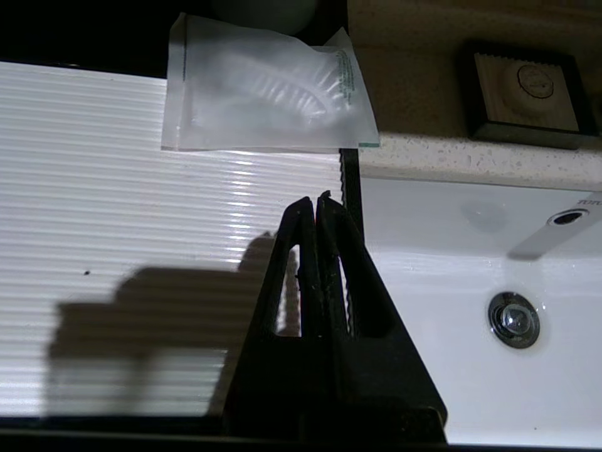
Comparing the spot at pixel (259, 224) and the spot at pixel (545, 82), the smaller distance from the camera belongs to the spot at pixel (259, 224).
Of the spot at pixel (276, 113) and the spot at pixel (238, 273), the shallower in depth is the spot at pixel (238, 273).
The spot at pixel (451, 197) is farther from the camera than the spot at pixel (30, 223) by 0.162 m.
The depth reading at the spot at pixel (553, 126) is 0.308 m.
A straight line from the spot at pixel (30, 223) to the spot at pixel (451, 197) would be 0.281 m long.
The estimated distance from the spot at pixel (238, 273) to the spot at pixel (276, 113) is 0.084 m.
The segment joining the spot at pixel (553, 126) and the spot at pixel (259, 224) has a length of 0.252 m.
